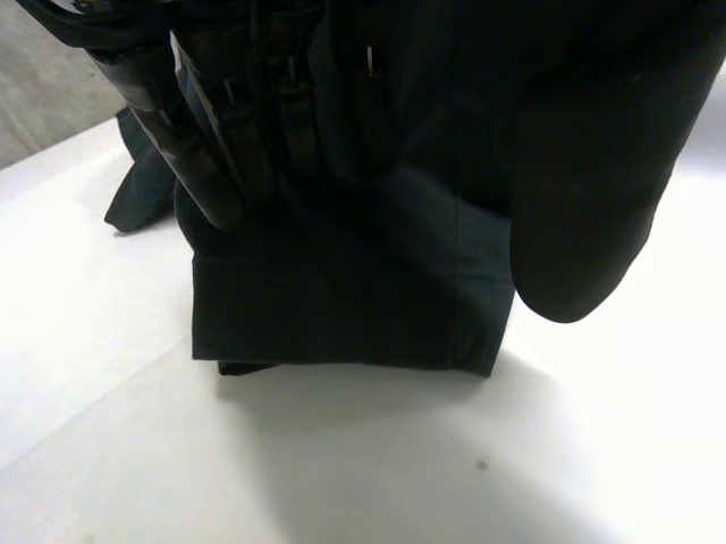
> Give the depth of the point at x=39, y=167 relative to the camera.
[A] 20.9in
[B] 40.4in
A
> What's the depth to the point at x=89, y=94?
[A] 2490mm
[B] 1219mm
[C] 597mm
C
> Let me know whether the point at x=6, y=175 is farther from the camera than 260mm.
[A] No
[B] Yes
B
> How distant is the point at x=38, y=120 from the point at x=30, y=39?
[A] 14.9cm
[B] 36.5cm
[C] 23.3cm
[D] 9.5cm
D
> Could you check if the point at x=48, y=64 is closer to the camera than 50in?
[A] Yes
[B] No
A
